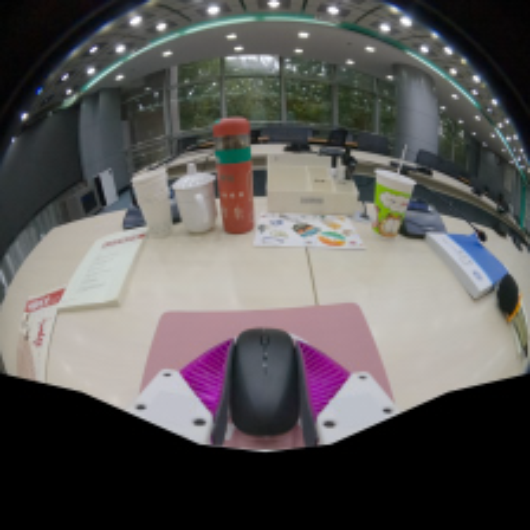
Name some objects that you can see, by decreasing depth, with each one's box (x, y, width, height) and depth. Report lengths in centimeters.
- beige box: [267, 163, 95, 52]; 47.1 cm
- sticker sheet: [253, 213, 111, 38]; 41.8 cm
- white lidded mug: [173, 163, 45, 69]; 34.4 cm
- white plastic cup: [132, 168, 41, 71]; 34.2 cm
- green paper cup: [371, 170, 45, 69]; 32.0 cm
- red thermos bottle: [213, 118, 40, 116]; 29.3 cm
- white paper notepad: [59, 227, 88, 83]; 28.3 cm
- pink mouse pad: [142, 303, 251, 147]; 22.1 cm

